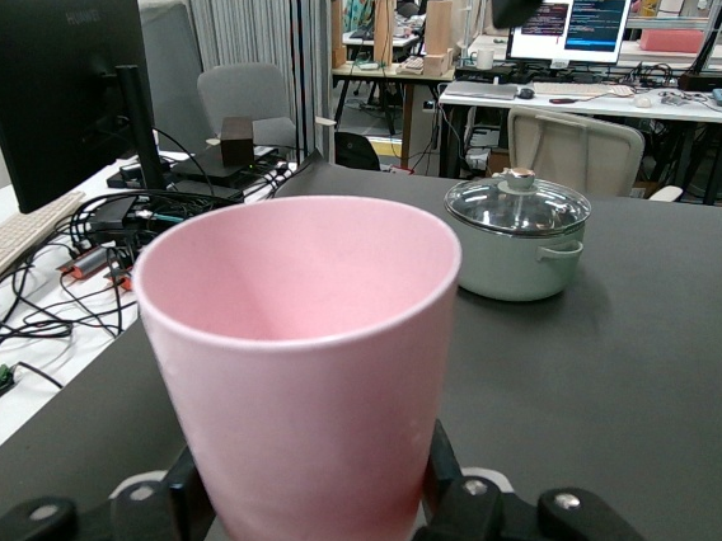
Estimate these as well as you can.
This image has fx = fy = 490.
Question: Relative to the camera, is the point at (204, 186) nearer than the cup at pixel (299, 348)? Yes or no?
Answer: no

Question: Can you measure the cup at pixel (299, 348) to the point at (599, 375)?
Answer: 71.2 centimeters

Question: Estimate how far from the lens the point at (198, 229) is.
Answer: 11.7 centimeters

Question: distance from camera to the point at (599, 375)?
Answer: 68.4 centimeters

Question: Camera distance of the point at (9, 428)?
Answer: 59.8 centimeters

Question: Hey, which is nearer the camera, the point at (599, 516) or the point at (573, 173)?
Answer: the point at (599, 516)

